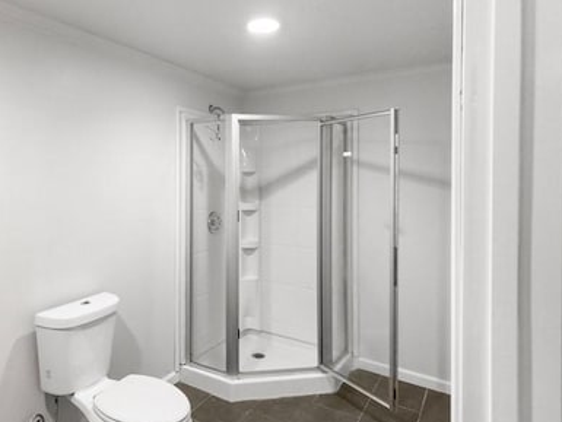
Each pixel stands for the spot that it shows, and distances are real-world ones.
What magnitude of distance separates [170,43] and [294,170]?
4.70 ft

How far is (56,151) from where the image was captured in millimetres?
2001

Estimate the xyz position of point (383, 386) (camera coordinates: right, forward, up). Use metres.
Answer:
(0.69, 3.03, -1.24)

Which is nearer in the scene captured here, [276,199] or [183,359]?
[183,359]

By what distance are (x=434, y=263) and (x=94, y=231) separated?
2257 millimetres

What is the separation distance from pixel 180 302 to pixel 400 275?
1593 mm

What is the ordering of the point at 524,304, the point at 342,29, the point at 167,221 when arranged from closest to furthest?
the point at 524,304 < the point at 342,29 < the point at 167,221

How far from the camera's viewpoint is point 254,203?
11.7ft

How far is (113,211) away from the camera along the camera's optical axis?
2.36 metres

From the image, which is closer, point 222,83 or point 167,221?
point 167,221

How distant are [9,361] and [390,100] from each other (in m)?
2.89

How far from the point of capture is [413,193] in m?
3.15

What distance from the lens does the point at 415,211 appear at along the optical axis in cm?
315

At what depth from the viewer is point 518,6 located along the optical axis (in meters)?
0.54

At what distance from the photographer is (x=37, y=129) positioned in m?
1.90

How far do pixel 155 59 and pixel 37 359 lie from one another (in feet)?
6.24

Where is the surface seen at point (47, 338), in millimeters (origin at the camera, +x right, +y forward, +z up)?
(-1100, 1785, -597)

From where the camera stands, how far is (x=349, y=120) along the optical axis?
2929 mm

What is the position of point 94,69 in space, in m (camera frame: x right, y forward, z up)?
(-1.03, 2.23, 0.77)

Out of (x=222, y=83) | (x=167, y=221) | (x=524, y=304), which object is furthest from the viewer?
(x=222, y=83)

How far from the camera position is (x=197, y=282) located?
3041 mm

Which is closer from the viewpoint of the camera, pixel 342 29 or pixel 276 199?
pixel 342 29

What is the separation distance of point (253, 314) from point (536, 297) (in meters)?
3.14
